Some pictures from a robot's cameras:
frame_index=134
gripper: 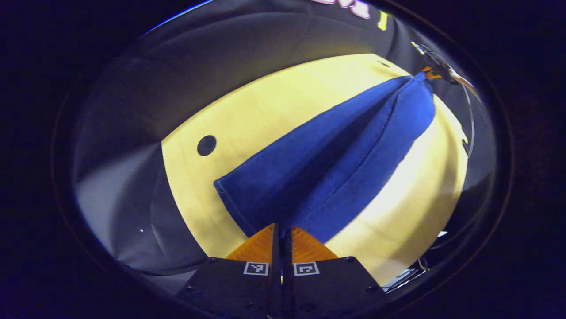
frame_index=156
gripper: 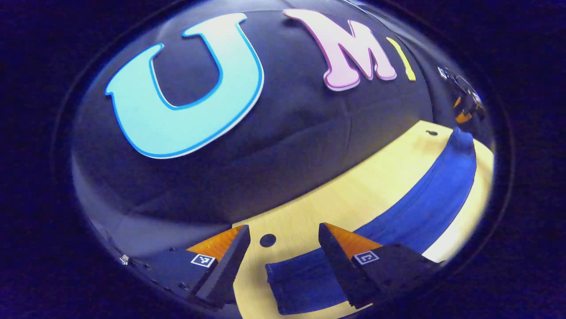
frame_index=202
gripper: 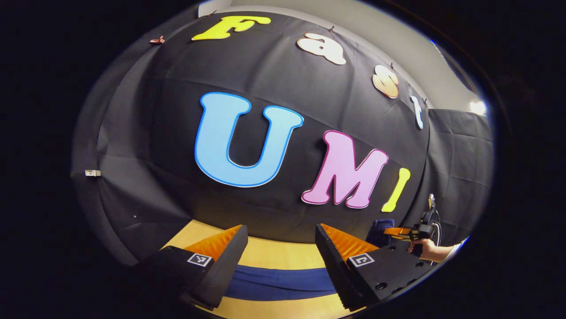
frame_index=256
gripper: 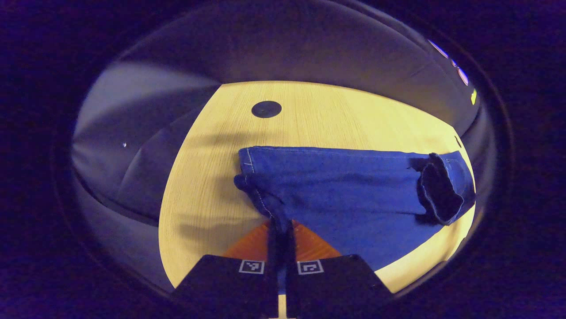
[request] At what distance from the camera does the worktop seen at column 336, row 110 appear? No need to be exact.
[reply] 0.23 m
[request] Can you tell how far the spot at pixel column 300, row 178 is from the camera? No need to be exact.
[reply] 0.16 m
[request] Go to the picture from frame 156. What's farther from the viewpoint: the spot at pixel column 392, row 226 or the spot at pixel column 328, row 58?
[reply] The spot at pixel column 392, row 226
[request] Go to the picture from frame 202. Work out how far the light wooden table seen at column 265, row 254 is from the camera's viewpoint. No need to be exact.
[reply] 0.48 m
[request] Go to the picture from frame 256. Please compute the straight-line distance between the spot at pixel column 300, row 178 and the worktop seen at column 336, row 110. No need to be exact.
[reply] 0.17 m
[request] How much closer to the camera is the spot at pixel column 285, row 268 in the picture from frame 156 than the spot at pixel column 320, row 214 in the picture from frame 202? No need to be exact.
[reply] 0.30 m
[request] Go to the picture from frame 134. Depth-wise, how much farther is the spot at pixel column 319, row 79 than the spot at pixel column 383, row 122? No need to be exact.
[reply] 0.07 m
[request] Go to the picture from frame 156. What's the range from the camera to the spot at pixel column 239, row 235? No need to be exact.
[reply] 0.11 m
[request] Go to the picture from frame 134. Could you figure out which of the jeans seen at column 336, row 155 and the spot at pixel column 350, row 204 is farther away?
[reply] The jeans seen at column 336, row 155
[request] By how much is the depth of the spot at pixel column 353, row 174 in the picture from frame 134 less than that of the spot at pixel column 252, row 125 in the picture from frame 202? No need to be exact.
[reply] 0.19 m
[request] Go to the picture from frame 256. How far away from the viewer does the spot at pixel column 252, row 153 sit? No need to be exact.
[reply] 0.18 m
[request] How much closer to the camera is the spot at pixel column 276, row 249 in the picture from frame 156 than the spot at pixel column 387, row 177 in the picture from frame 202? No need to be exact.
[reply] 0.25 m
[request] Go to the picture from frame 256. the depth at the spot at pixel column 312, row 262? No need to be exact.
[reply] 0.06 m
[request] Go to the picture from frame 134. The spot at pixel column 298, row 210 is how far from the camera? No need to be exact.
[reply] 0.21 m
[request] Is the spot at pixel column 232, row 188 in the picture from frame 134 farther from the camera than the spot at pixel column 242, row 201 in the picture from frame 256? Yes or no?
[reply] Yes
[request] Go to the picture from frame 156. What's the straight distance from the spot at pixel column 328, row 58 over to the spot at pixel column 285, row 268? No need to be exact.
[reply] 0.49 m
